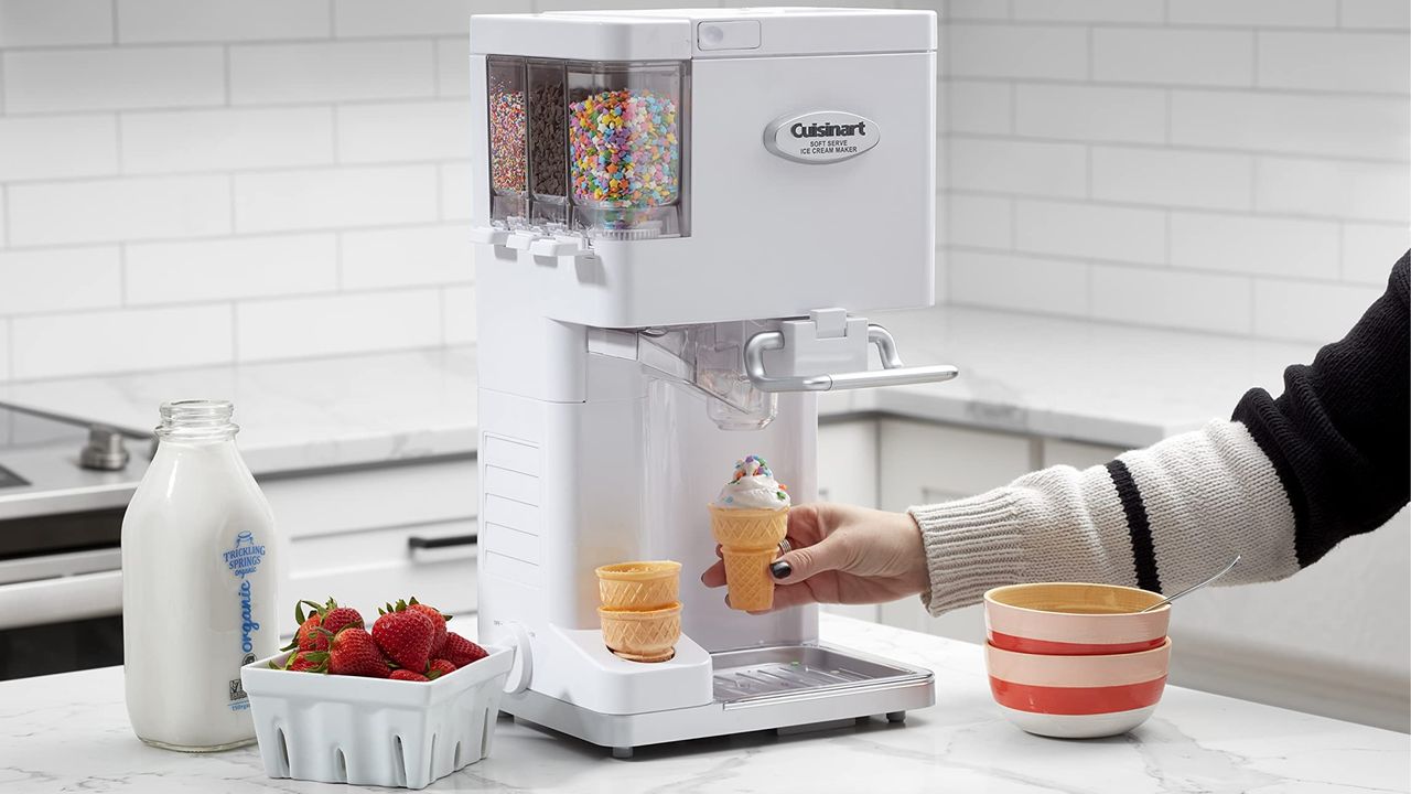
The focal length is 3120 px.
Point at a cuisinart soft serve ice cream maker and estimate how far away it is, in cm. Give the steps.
Position in the image: (685, 331)
Edges: (628, 749), (724, 14)
Size in pixels = √((724 − 628)² + (749 − 14)²) = 741 px
Real size ≈ 43.9 cm
Distance = focal length × real size ÷ size in pixels = 3120 × 43.9 ÷ 741 = 184.8 cm
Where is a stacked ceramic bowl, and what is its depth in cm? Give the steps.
Position in the image: (1076, 657)
Edges: (986, 646), (1167, 667)
Size in pixels = √((1167 − 986)² + (667 − 646)²) = 182 px
Real size ≈ 10.6 cm
Distance = focal length × real size ÷ size in pixels = 3120 × 10.6 ÷ 182 = 181.7 cm
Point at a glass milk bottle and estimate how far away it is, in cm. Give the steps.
Position in the image: (196, 583)
Edges: (191, 750), (202, 400)
Size in pixels = √((202 − 191)² + (750 − 400)²) = 350 px
Real size ≈ 20.1 cm
Distance = focal length × real size ÷ size in pixels = 3120 × 20.1 ÷ 350 = 179.2 cm
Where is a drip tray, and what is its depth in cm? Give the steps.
Position in the image: (801, 674)
Edges: (714, 677), (928, 672)
Size in pixels = √((928 − 714)² + (677 − 672)²) = 214 px
Real size ≈ 13.2 cm
Distance = focal length × real size ÷ size in pixels = 3120 × 13.2 ÷ 214 = 192.4 cm
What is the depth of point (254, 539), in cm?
179.3
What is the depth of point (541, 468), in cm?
186.1
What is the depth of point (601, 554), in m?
1.858
